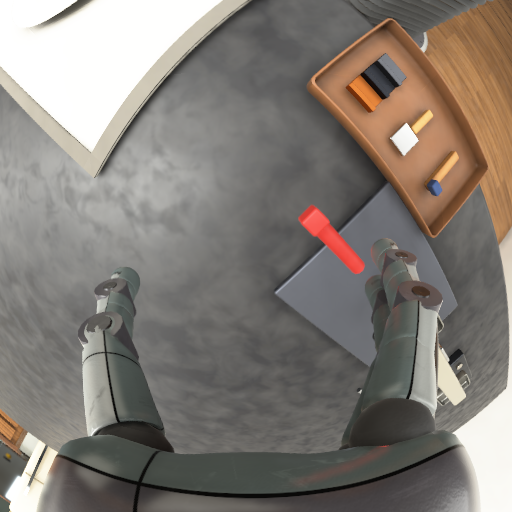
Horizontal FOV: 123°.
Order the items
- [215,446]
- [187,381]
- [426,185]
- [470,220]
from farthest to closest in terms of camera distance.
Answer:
[215,446]
[187,381]
[470,220]
[426,185]

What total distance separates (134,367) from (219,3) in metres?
0.298

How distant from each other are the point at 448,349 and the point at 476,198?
30.2cm

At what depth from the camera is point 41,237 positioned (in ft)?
0.805

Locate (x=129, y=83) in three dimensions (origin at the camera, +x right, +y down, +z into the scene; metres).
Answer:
(-0.129, -0.176, 0.176)

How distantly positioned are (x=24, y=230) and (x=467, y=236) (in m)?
0.658

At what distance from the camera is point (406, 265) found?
88mm

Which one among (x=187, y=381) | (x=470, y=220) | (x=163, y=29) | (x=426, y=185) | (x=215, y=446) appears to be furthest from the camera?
(x=215, y=446)

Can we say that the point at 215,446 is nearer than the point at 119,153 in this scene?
No

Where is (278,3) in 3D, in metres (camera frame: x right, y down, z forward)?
(0.023, -0.263, 0.148)

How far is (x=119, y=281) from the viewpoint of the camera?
0.352ft

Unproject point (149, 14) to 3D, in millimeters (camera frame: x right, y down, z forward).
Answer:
(-113, -257, 142)

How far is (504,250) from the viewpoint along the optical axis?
0.996 m

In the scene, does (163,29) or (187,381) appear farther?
(187,381)

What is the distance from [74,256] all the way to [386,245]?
0.344 m

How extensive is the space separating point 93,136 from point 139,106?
65mm

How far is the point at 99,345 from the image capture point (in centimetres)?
6.3

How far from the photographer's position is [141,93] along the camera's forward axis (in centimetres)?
18.0

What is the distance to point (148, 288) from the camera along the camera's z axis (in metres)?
0.276

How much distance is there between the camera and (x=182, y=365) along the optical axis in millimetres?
331

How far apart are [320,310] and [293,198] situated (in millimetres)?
138

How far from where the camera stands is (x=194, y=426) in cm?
41.7

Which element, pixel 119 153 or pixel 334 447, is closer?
pixel 119 153
